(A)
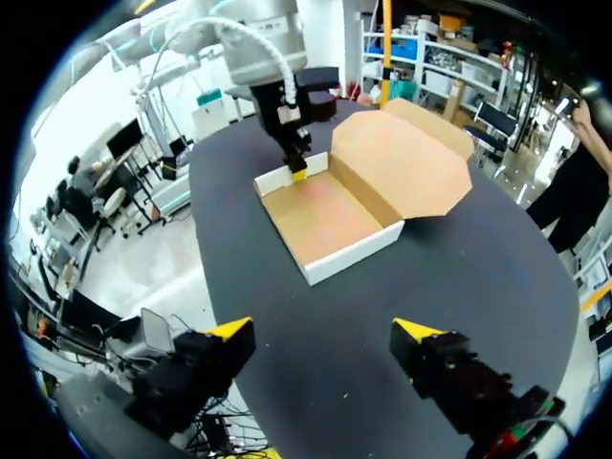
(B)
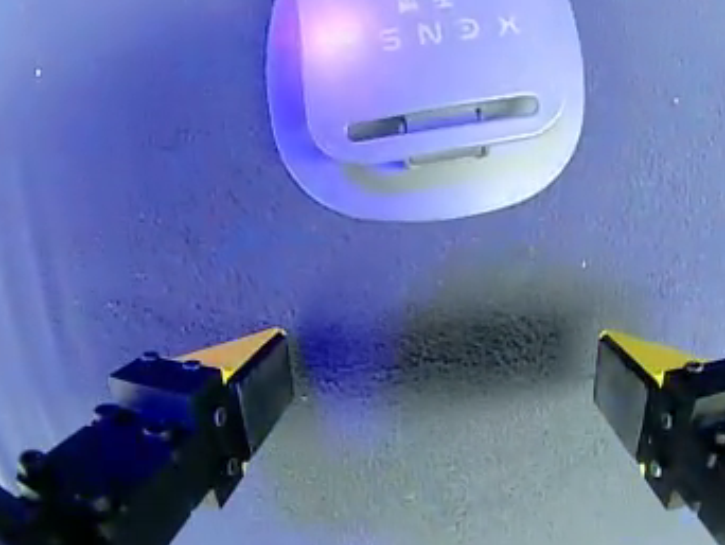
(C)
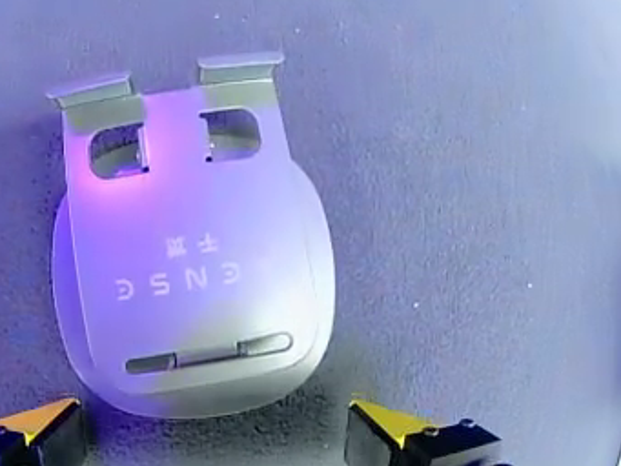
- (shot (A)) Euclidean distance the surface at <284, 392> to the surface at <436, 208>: 28.1 cm.
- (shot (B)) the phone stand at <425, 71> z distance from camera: 8.6 cm.
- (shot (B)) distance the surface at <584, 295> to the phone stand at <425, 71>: 7.2 cm.
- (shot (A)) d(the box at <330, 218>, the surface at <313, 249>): 6.1 cm.
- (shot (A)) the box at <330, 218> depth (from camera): 30.4 cm.
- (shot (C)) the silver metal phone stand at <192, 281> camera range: 8.8 cm.
